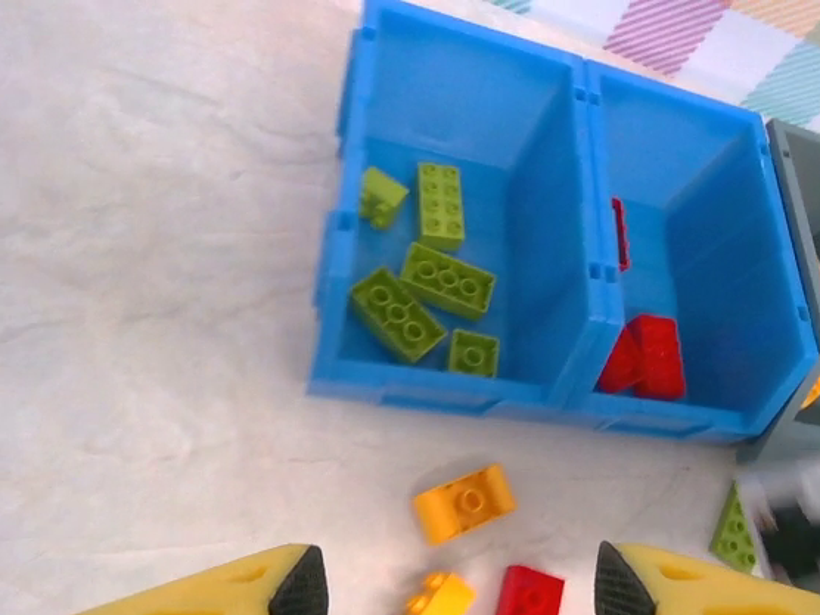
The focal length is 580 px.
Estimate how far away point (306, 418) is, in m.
0.361
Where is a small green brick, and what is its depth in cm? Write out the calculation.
Position in the image: (440, 180)
Endpoints: (420, 207), (462, 206)
Size in the image = √((462 − 420)² + (207 − 206)²) = 42 px
True size ≈ 3.1 cm
Depth = focal length × true size ÷ size in the image = 580 × 3.1 ÷ 42 = 42.8 cm
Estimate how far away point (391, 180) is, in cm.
40.2
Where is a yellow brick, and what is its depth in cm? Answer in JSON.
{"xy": [437, 611], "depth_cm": 31.4}
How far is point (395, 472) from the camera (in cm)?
36.6
